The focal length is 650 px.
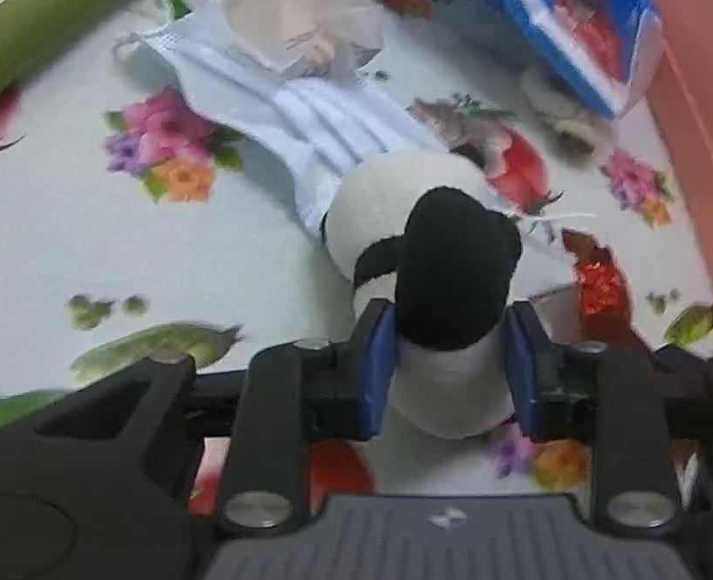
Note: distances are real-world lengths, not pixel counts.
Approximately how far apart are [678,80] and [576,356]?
1.119ft

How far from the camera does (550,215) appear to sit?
1.006 ft

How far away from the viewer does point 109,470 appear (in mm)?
71

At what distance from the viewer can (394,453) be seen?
0.220 metres

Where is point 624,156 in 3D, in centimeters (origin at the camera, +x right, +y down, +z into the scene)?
(15.7, -7.6, 35.4)

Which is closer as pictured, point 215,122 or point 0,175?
point 0,175

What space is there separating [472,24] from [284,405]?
0.329m

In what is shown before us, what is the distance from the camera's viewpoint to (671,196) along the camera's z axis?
0.352m

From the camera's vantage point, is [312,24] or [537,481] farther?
[312,24]

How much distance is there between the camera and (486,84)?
34.0cm

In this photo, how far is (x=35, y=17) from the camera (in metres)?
0.221

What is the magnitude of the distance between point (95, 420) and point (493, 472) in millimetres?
170

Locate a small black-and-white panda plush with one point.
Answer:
(432,268)

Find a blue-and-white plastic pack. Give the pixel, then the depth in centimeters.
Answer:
(549, 3), 29.9 centimeters

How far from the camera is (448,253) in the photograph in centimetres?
14.3

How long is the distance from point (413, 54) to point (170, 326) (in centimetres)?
20.2

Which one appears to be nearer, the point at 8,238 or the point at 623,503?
the point at 623,503

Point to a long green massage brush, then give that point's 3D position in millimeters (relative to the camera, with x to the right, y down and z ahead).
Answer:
(20, 29), at (-136, -93, 215)

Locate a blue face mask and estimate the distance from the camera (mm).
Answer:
(315, 116), 262 mm

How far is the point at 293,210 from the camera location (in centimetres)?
25.6

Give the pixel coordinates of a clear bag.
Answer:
[302,25]

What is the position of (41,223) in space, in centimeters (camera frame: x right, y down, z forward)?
(-11.3, -1.9, 21.1)
